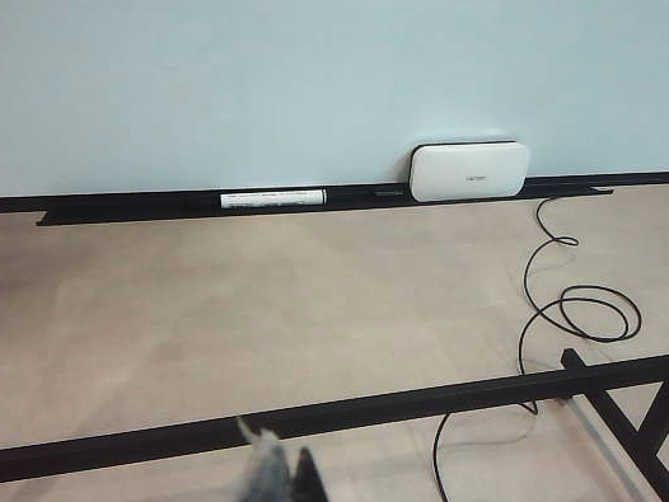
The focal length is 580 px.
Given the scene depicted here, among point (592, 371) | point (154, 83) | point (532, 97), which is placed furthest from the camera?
point (592, 371)

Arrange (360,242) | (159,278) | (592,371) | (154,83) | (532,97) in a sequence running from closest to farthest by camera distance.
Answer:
1. (154,83)
2. (532,97)
3. (592,371)
4. (159,278)
5. (360,242)

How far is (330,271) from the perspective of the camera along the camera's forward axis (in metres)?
1.694

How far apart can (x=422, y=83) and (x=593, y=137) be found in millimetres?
225

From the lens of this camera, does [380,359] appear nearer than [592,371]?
No

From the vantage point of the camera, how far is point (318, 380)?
4.371ft

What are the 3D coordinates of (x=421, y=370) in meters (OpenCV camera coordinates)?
(0.207, 0.284, 1.372)

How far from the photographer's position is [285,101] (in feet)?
1.821

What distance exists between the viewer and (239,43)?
51.7 cm

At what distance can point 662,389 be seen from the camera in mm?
1016

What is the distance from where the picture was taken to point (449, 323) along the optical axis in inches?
59.88

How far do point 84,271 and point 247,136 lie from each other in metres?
1.257

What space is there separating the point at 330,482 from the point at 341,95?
81.1cm

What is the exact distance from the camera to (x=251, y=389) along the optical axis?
1.303 meters

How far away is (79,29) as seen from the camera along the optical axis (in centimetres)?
48.4

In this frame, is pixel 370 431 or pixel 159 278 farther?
pixel 159 278

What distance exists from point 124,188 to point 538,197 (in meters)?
0.455

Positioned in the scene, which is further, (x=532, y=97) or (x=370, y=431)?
(x=370, y=431)

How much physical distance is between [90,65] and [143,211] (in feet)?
0.462

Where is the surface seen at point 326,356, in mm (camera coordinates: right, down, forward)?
(-20, 255, 1397)

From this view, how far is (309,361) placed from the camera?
54.44 inches

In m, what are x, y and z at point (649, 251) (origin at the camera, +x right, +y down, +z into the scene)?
(1.021, 0.000, 1.865)

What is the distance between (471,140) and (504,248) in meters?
1.281
